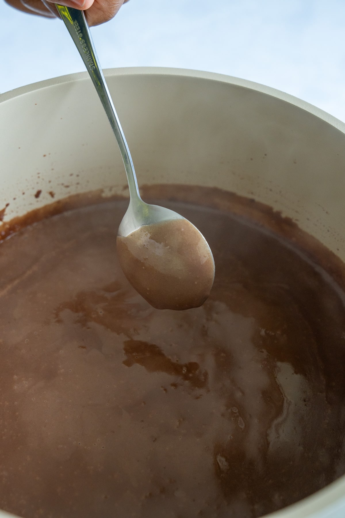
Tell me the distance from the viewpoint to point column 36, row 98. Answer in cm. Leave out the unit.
32.2
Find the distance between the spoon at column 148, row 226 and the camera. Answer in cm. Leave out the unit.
30.7
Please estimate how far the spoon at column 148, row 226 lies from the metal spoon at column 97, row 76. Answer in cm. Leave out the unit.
7.0
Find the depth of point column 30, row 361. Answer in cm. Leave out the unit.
31.8
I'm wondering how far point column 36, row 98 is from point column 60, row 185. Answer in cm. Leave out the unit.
5.6
